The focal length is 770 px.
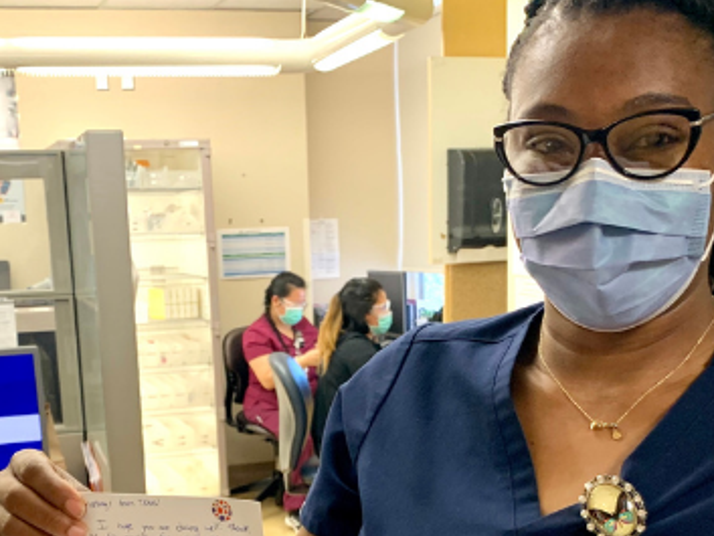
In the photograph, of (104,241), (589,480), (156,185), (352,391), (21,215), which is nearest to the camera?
(589,480)

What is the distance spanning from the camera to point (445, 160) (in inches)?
87.5

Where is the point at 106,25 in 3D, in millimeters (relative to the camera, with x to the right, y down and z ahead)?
(-1625, -1575, 4882)

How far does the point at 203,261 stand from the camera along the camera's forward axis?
4.43m

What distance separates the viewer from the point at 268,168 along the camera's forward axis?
519 cm

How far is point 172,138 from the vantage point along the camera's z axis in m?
4.90

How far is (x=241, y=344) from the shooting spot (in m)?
4.73

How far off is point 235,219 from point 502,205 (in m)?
3.14

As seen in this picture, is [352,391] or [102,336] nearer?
[352,391]

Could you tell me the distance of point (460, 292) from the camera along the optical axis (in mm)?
2325

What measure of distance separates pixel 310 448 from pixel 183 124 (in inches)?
95.4

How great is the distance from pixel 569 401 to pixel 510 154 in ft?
0.84

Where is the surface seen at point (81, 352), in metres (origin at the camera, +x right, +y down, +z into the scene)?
(-0.96, 0.29, 2.57)

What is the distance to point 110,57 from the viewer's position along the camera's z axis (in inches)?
121

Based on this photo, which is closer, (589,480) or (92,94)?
(589,480)

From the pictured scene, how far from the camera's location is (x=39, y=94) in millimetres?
4669

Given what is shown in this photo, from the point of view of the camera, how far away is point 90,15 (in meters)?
4.83

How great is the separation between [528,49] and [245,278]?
4.50 m

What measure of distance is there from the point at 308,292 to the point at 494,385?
4649mm

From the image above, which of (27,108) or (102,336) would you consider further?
(27,108)

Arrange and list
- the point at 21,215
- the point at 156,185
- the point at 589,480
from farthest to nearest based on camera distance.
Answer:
1. the point at 156,185
2. the point at 21,215
3. the point at 589,480

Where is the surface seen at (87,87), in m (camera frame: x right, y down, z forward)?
(-1.71, -1.15, 4.77)

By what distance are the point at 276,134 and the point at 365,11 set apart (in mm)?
2859
